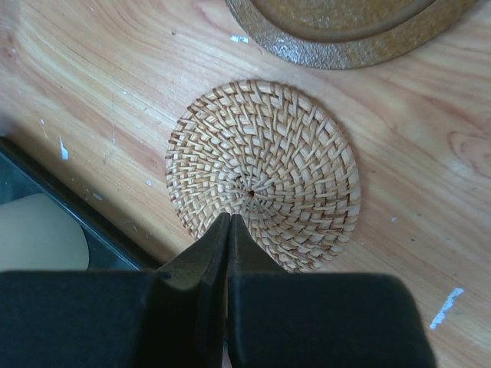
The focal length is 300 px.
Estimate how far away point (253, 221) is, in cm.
16.2
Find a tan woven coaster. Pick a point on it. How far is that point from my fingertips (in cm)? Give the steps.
Where the fingertips would meet: pixel (230, 221), depth ≈ 14.9 cm
Tan woven coaster: pixel (258, 152), depth ≈ 15.0 cm
Ahead = object depth - fingertip depth = 15.0 - 14.9 = 0.1 cm
Right of the fingertips ≈ 1.4 cm
Down from the fingertips ≈ -3.4 cm
Total distance = √(ahead² + right² + down²) = √(0.1² + 1.4² + (-3.4)²) = 3.7 cm
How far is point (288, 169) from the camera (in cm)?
14.6
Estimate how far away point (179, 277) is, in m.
0.073
